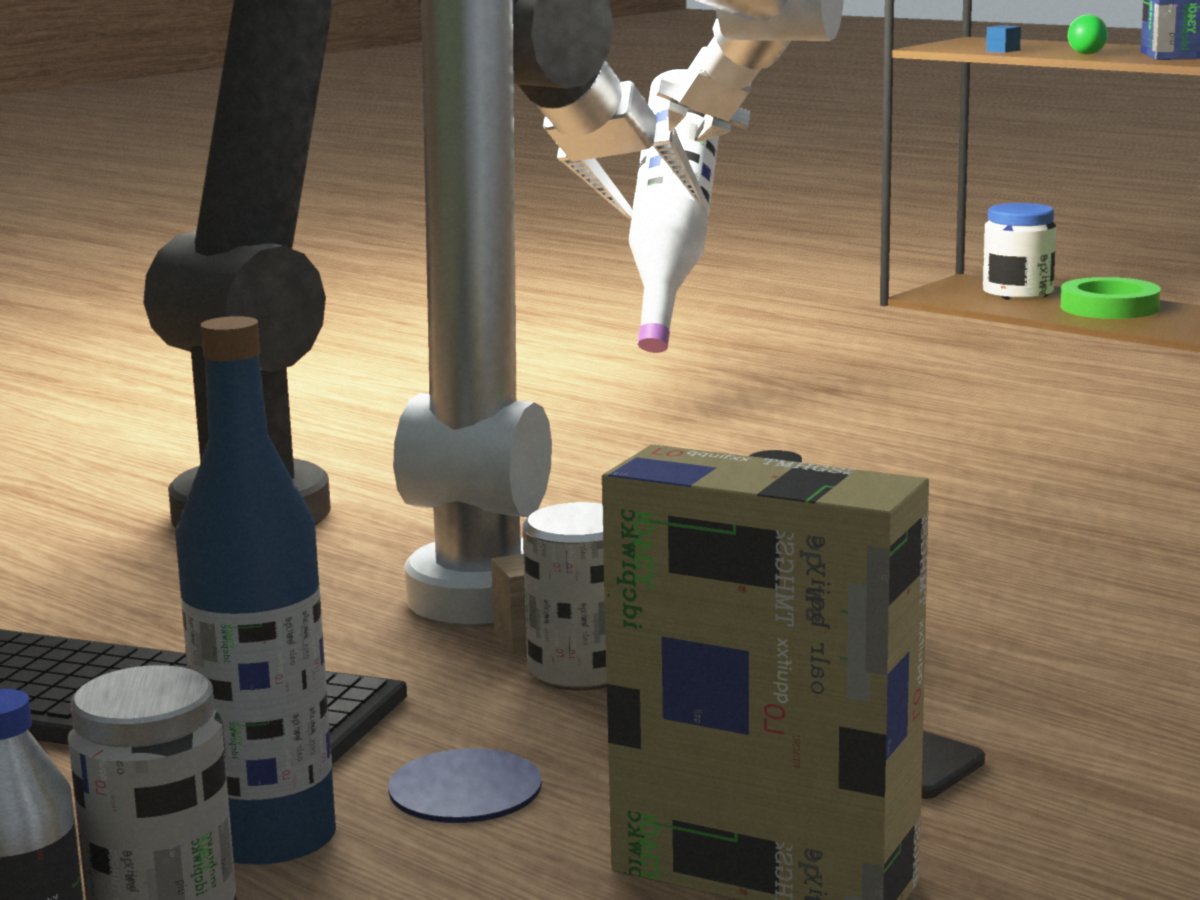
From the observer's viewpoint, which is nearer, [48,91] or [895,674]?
[895,674]

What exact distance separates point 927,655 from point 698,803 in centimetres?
36.5

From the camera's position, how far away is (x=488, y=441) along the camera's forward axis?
1.429 meters

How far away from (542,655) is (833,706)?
0.363 metres

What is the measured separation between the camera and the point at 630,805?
109.2 centimetres

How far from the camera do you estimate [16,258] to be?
2820 mm

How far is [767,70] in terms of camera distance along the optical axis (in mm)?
4820

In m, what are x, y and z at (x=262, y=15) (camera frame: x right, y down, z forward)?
(-0.267, -0.344, 1.599)

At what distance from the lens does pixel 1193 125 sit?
148.79 inches

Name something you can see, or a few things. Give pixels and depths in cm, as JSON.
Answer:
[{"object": "coaster", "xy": [464, 785], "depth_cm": 120.6}, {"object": "can", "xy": [565, 596], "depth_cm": 132.4}]

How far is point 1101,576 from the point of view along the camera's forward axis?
5.010 ft

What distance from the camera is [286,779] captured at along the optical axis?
1117 millimetres

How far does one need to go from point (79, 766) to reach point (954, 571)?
775 millimetres

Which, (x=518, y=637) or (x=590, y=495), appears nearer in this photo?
(x=518, y=637)

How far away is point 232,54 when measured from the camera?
5.296ft

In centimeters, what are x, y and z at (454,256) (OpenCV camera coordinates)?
(-10.2, -13.5, 141.1)

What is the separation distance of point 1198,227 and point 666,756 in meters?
1.989
